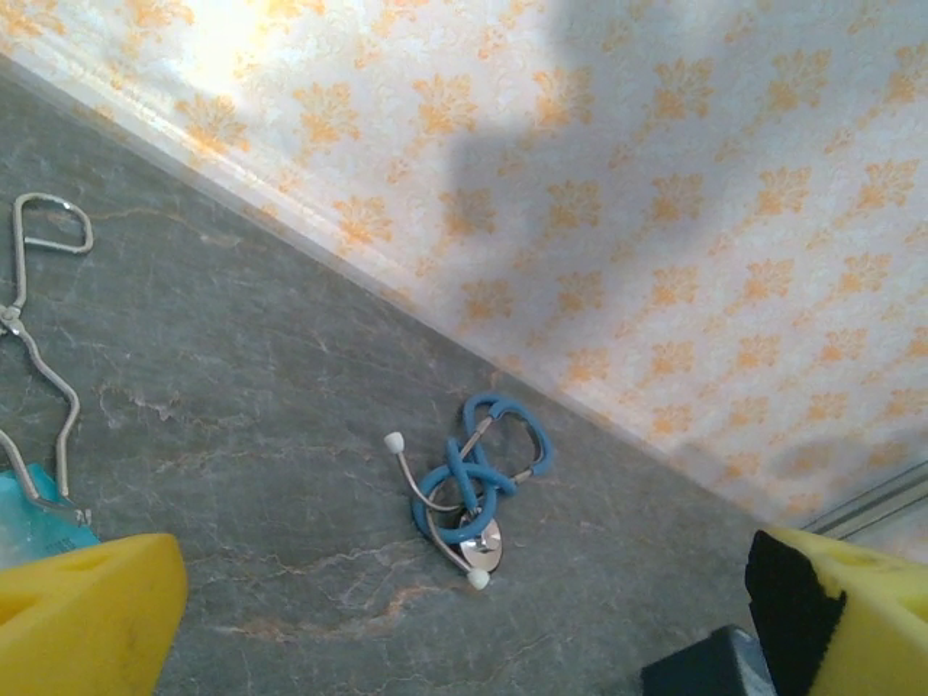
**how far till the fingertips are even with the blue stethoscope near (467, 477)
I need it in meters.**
roughly 0.230 meters

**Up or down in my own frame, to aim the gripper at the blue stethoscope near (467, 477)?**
down

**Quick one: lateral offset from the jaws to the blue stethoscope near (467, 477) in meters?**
right: 0.002 meters

